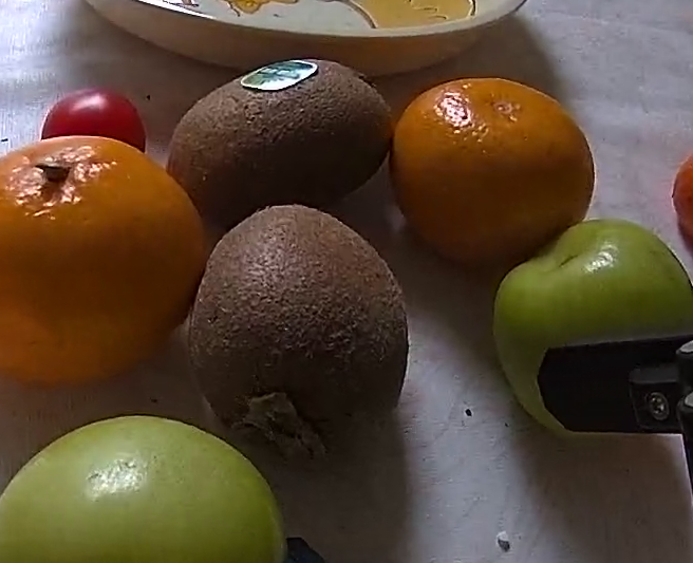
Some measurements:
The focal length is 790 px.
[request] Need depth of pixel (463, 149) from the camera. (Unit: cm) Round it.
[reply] 21cm
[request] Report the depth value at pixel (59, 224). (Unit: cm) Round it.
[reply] 15cm
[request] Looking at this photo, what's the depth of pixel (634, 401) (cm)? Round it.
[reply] 14cm
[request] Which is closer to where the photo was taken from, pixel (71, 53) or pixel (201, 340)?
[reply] pixel (201, 340)
